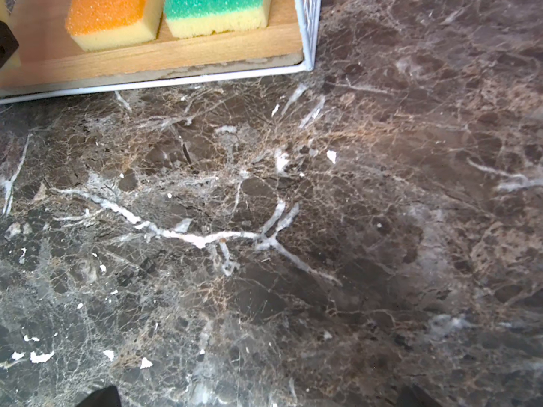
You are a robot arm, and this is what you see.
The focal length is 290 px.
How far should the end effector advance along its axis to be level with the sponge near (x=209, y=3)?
16.5 centimetres
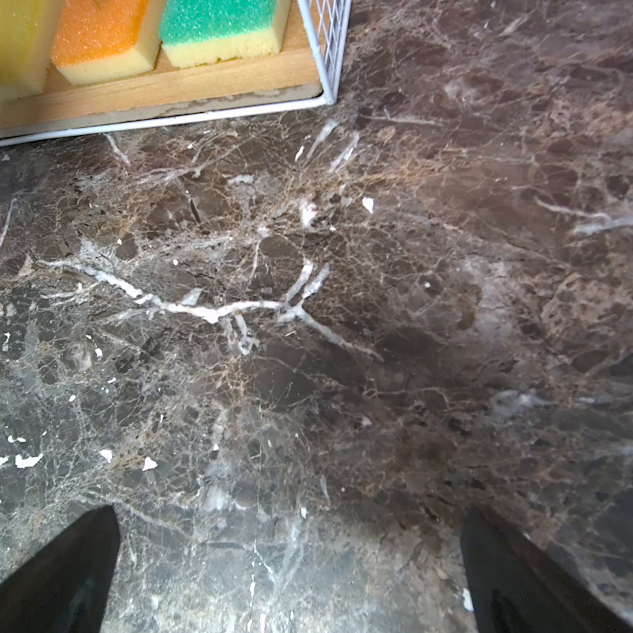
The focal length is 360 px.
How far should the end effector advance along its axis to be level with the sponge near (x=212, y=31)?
17.4 centimetres
